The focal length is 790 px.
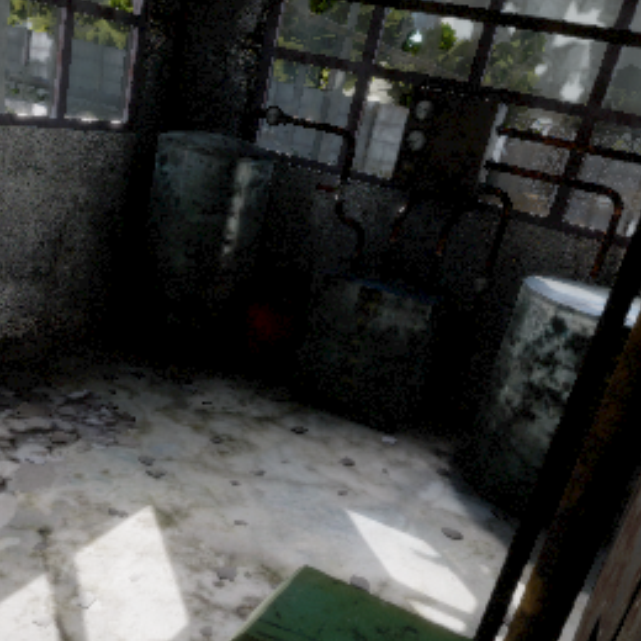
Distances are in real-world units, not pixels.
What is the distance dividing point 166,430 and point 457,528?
3.09 metres

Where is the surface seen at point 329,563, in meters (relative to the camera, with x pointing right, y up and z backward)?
(0.05, -2.04, -6.37)

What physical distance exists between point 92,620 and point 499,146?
39194mm

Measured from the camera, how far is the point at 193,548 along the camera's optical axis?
609 centimetres

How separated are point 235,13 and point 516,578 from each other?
8.13 meters

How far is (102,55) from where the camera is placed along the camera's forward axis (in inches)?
1922

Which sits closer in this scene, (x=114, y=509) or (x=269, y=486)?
(x=114, y=509)

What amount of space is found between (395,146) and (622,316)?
40077mm

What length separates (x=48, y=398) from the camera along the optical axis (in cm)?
813

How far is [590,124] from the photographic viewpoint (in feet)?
30.1

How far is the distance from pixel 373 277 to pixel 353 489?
296cm

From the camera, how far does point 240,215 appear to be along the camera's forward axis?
9612 mm

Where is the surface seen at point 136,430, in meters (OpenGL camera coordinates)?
(-1.92, -1.17, -7.92)

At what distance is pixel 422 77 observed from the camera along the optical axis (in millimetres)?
9736

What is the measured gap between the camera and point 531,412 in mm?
7926

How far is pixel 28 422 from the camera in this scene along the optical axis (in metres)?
7.34

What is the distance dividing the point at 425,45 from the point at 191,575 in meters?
44.1

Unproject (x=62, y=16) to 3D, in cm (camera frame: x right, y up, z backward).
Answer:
(-272, 309, -844)

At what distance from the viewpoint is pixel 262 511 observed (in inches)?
273
